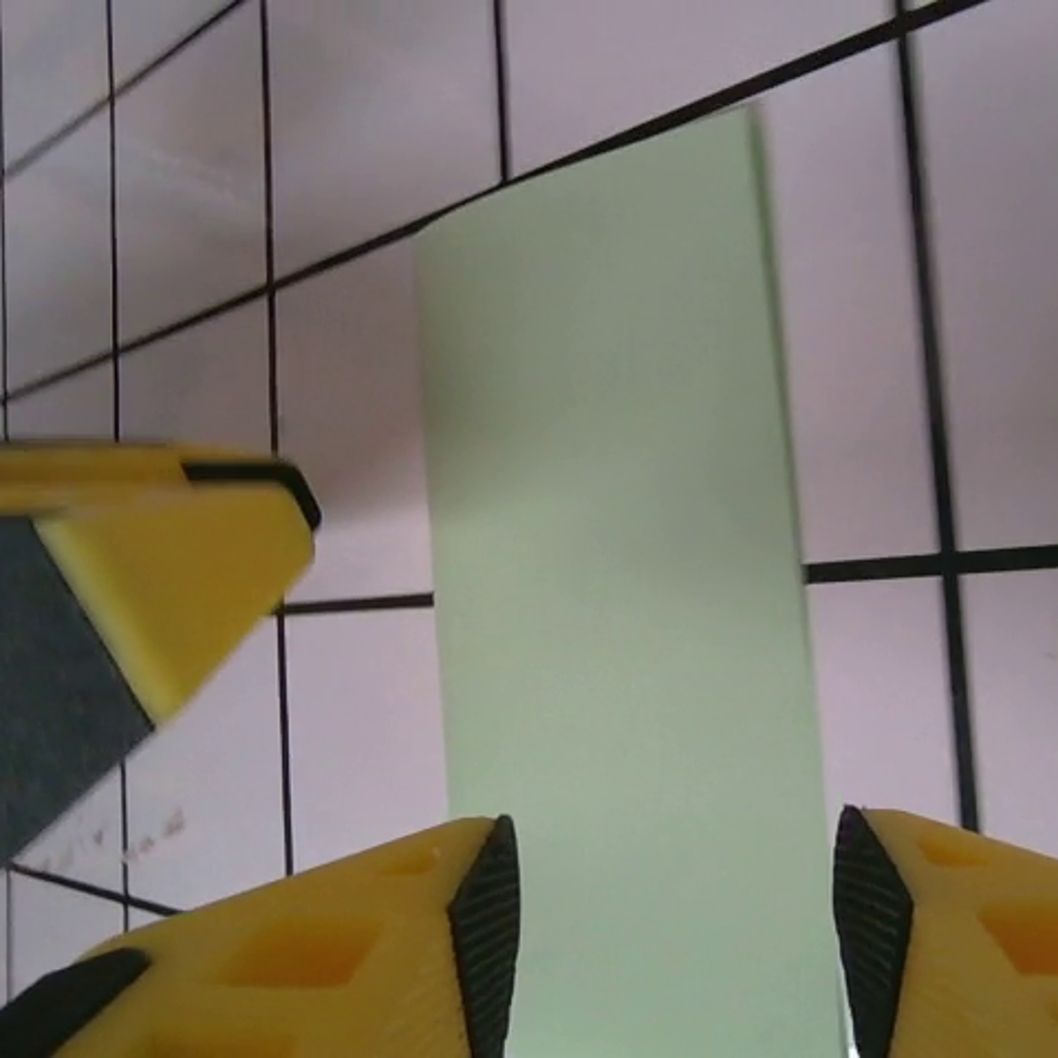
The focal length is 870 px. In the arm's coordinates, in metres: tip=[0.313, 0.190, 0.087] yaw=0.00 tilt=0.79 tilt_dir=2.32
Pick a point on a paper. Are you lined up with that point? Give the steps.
Paper: pixel (616, 552)
Where the gripper would land, going straight down: (916, 755)
Error right in the image ≈ -0.065 m
Error up in the image ≈ 0.039 m
Image right, in the arm's axes = (cos(yaw), sin(yaw)) = (cos(0.00), sin(0.00)) = (1.000, 0.000)
Image up, in the arm's axes = (-sin(yaw), cos(yaw)) = (0.000, 1.000)
Move = error right × image right + error up × image up = -0.065 × (1.000, 0.000) + 0.039 × (0.000, 1.000) = (-0.065, 0.039) m
Goal = tip + move = (0.313, 0.190) + (-0.065, 0.039) = (0.248, 0.229) m
Length of the move = √((-0.065)² + 0.039²) = 0.076 m
Lined up (within 0.02 m)? 0.076 ≥ 0.02, so no
